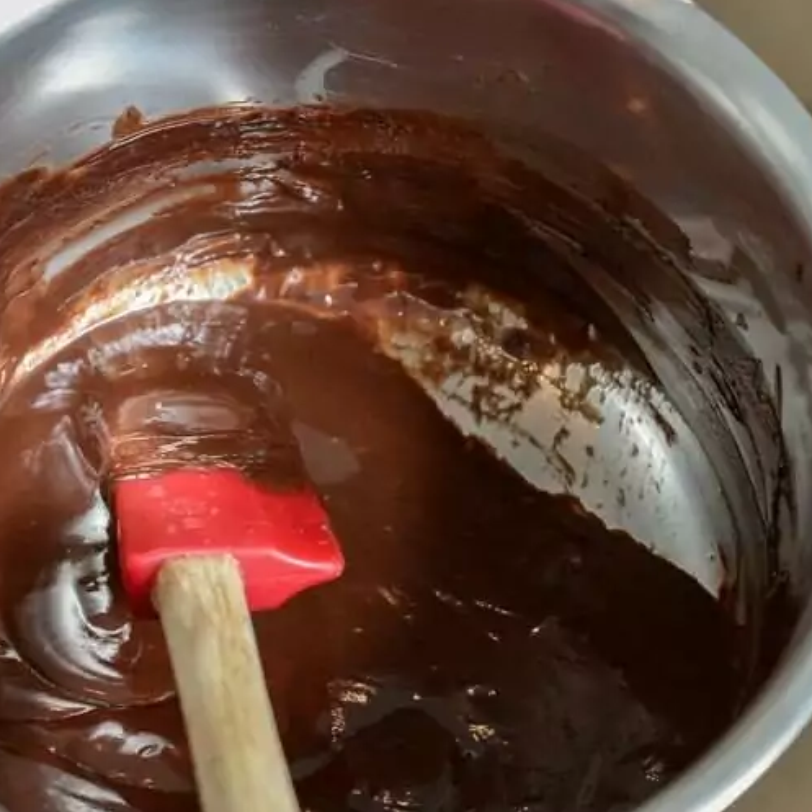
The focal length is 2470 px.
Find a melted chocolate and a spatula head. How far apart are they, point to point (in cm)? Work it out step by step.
Melted chocolate: at (433, 526), depth ≈ 41.8 cm
Spatula head: at (224, 526), depth ≈ 38.1 cm
Offset across the image ≈ 3.3 cm
Depth offset = 41.8 - 38.1 = 3.7 cm
Total distance = √(offset across the image² + depth offset²) = √(3.3² + 3.7²) = 5.0 cm
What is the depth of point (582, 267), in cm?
43.2
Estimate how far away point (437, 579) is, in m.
0.41
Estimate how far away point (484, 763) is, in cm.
39.2
